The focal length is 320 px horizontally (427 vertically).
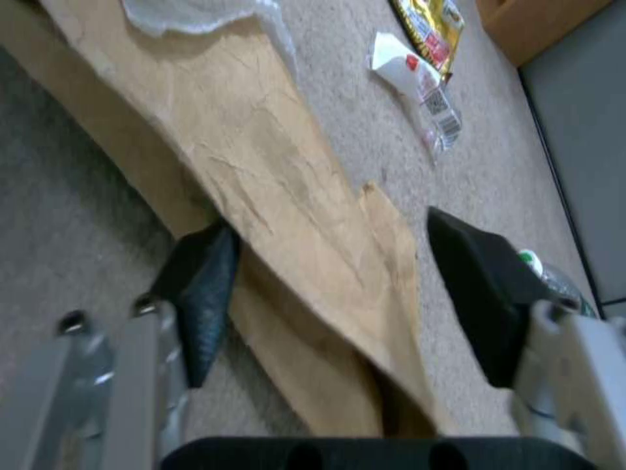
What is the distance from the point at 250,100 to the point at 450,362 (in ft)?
0.728

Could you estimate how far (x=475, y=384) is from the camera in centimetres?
27.7

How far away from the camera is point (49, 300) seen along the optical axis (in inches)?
4.10

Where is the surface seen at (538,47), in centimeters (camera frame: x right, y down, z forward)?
(63.7, -39.3, 87.7)

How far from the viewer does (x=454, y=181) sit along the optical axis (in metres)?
0.368

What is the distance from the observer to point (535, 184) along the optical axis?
2.221ft

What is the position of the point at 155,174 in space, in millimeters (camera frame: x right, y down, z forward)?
(-61, -17, 122)

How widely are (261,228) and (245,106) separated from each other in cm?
4.4

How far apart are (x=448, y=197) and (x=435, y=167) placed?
0.093 ft

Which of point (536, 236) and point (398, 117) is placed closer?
point (398, 117)

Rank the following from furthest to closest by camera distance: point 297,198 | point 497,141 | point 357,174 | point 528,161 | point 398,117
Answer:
point 528,161
point 497,141
point 398,117
point 357,174
point 297,198

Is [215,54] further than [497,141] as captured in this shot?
No

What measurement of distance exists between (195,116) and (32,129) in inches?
2.25

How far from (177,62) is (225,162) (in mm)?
36

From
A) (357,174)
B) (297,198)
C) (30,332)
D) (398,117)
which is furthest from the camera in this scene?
(398,117)

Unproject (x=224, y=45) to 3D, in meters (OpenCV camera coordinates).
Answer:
(-0.039, -0.063, 0.140)

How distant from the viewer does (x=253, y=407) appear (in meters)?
0.142

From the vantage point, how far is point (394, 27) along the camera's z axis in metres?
0.366

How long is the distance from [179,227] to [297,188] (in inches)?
1.93

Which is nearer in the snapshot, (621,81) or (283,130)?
(283,130)

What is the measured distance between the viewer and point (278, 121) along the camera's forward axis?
0.465 feet

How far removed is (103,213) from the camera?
12.2 centimetres

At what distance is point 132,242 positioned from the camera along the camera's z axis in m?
0.126
